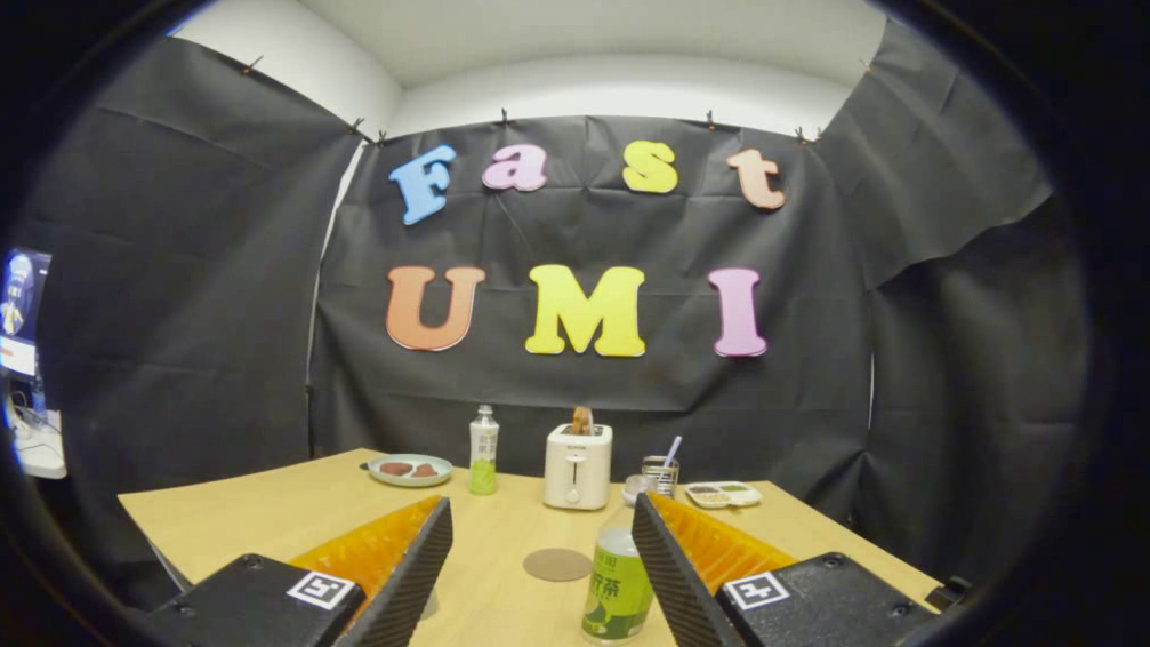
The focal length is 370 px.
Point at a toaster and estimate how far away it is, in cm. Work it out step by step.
Position in the image: (576, 464)
Edges: (544, 463), (609, 468)
Size in the image = √((609 - 544)² + (468 - 463)²) = 65 px
Real size ≈ 12.3 cm
Depth = focal length × real size / size in the image = 370 × 12.3 / 65 = 70.0 cm
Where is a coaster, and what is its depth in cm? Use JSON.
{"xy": [559, 565], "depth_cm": 41.5}
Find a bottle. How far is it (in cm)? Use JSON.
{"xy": [617, 585], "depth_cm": 22.4}
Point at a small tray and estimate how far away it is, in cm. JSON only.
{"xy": [724, 495], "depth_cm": 63.7}
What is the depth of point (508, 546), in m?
0.467
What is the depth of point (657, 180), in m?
1.012
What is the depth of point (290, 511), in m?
0.452
